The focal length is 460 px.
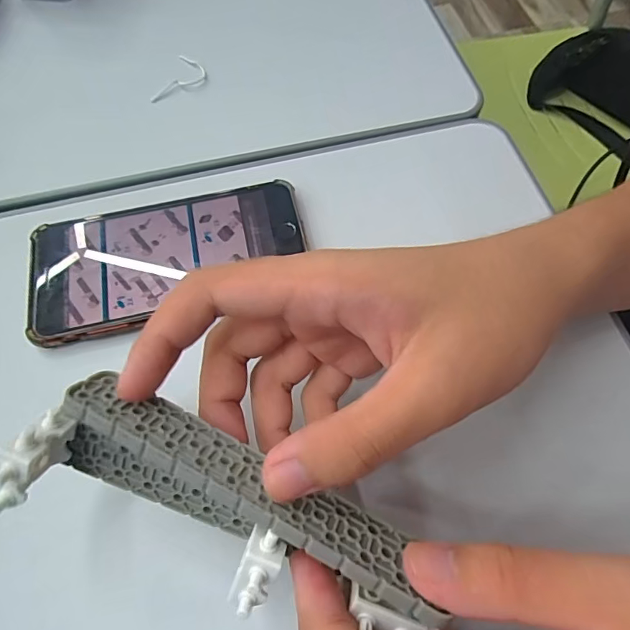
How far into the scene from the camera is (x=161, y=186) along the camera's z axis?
299 millimetres

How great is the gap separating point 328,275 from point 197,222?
5.70 inches

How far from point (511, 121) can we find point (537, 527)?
0.688m

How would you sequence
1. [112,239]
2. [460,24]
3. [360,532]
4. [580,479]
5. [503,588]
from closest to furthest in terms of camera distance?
[503,588], [360,532], [580,479], [112,239], [460,24]

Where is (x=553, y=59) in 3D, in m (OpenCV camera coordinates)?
(0.367, -0.392, 0.702)

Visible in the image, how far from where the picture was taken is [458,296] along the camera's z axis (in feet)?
0.510

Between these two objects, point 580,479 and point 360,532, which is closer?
point 360,532

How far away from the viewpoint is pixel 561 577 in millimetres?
134

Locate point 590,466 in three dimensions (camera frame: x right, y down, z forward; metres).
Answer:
(0.134, 0.074, 0.222)

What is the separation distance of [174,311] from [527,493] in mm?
182

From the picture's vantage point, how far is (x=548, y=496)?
0.216 meters

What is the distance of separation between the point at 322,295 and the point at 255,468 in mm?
68

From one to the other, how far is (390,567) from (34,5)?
49.0 cm

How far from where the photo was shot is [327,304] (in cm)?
15.5

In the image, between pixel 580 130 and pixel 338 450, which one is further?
pixel 580 130

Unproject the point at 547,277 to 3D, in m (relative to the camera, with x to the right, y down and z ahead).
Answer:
(0.086, -0.014, 0.169)

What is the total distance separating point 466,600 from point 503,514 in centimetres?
8.5

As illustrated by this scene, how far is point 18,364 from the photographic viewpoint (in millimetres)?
249

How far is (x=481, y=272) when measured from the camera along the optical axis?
0.161 m

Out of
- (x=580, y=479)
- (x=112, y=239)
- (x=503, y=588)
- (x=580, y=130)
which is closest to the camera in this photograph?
(x=503, y=588)

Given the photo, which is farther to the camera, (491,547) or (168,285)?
(168,285)

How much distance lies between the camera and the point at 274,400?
19.8 centimetres

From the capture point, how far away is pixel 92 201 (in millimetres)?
293
